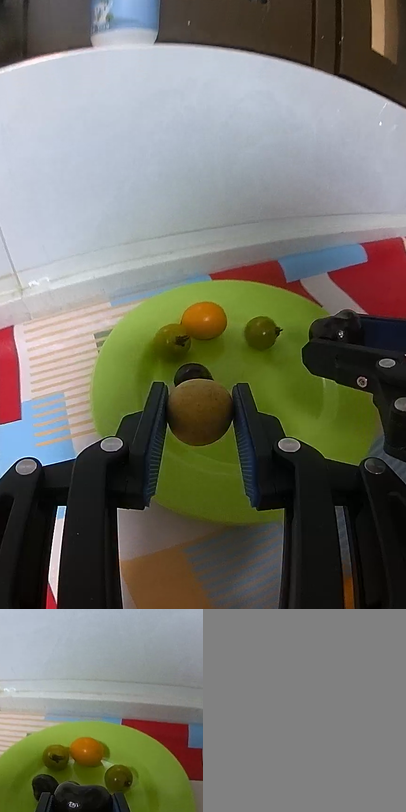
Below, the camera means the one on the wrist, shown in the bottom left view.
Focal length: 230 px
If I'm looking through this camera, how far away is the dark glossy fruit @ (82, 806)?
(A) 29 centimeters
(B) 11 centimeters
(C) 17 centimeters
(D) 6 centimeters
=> B
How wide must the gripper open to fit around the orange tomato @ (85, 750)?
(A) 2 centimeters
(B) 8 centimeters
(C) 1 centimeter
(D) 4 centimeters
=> D
